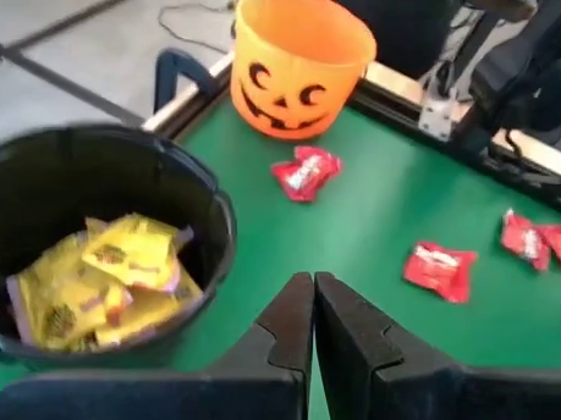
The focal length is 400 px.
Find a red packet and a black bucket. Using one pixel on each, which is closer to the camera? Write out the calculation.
Red packet: at (520, 237), depth ~ 53.1 cm
Black bucket: at (64, 175), depth ~ 30.7 cm
Comparison: 30.7 < 53.1
Closer to the camera: black bucket
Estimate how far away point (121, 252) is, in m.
0.302
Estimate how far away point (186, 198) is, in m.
0.323
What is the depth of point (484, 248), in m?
0.517
